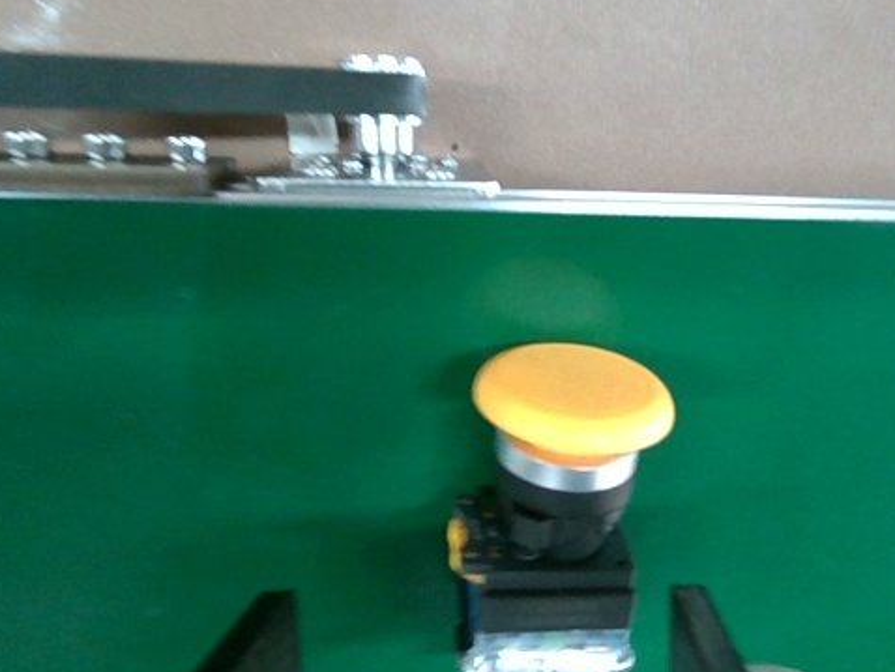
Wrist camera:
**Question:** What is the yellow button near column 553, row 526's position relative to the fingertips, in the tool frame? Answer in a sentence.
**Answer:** Head 1.5 centimetres right, 2.6 centimetres up and 1.6 centimetres back.

